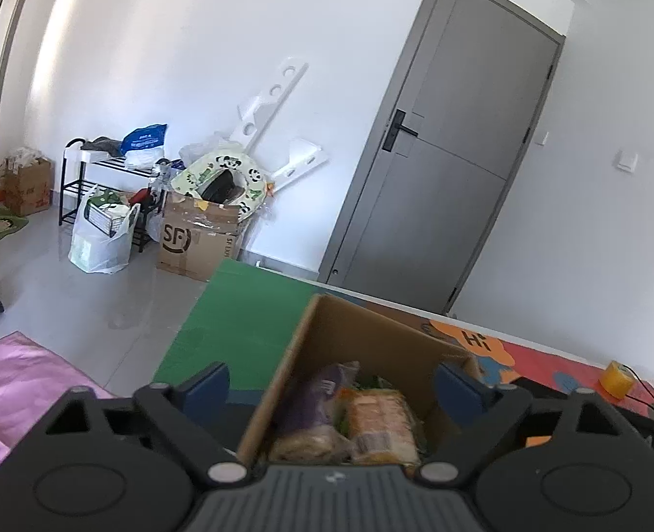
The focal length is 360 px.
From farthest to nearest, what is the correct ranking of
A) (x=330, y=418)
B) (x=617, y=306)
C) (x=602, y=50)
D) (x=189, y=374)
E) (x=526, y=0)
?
(x=526, y=0)
(x=602, y=50)
(x=617, y=306)
(x=189, y=374)
(x=330, y=418)

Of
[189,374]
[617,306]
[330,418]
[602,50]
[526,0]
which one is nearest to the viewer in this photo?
[330,418]

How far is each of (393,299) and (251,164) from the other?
1203 mm

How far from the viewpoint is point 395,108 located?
5.730 ft

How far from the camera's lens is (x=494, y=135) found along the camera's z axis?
1.800 m

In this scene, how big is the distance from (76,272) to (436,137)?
198.3cm

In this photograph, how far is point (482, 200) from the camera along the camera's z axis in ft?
6.425

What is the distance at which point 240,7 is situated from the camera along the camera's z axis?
4.898 ft

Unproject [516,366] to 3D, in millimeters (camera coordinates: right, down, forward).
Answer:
(322, 168, 540)

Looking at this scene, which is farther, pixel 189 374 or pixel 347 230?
pixel 347 230

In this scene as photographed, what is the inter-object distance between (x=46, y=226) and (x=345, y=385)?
2.231 meters

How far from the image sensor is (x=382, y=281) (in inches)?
85.08

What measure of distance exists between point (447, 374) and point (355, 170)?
1840mm

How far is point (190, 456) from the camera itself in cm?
6.2

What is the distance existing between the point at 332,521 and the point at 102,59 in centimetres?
234.8

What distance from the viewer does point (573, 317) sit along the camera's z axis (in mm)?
1184

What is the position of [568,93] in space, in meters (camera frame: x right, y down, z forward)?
(1.289, -0.947, 1.467)

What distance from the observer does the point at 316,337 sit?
1.069ft

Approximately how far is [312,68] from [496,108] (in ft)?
3.381

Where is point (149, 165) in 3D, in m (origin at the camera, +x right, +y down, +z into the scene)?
(-0.909, -0.522, 1.657)

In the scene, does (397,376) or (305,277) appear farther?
(305,277)

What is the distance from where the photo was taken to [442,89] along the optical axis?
5.595 ft

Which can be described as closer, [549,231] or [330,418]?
[330,418]
